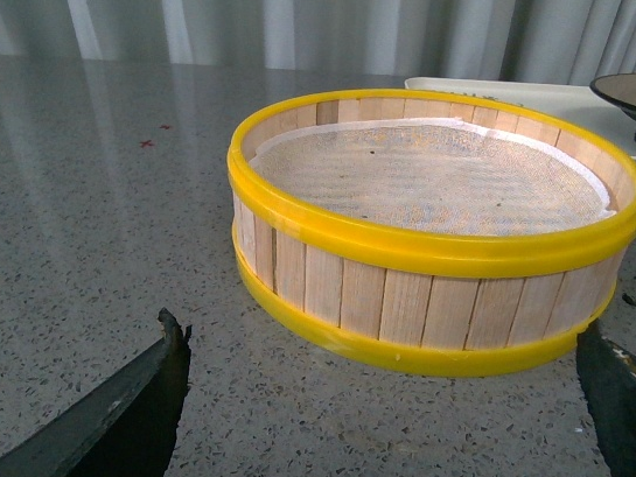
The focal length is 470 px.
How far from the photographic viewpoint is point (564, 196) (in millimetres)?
283

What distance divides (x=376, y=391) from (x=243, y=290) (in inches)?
3.61

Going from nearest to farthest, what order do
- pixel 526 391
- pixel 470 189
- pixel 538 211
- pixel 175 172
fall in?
pixel 526 391 → pixel 538 211 → pixel 470 189 → pixel 175 172

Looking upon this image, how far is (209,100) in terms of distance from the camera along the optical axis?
572 mm

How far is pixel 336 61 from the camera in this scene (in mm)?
744

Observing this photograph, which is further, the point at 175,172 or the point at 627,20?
the point at 627,20

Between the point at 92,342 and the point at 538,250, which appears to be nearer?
the point at 538,250

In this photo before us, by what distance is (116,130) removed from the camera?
463mm

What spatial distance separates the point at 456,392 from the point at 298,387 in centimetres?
6.6

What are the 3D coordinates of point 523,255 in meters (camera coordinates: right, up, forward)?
(0.076, -0.006, 0.168)

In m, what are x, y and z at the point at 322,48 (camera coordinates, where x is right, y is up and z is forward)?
(0.008, 0.296, 0.730)

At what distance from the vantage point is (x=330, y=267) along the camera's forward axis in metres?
0.188

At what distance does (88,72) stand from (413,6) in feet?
1.579

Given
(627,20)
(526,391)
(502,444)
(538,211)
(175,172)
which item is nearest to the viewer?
(502,444)

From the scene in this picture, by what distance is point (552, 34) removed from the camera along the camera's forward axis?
0.665 metres

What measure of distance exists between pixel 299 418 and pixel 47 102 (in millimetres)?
522

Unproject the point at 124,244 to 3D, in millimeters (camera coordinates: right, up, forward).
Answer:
(-115, -4, 282)

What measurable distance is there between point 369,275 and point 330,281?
1.8 cm

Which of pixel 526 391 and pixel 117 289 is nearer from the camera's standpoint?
pixel 526 391

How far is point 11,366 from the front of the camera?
0.647 ft

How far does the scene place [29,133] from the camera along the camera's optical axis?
44.9 centimetres

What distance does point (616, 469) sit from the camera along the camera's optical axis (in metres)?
0.084

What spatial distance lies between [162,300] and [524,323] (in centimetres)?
17.1
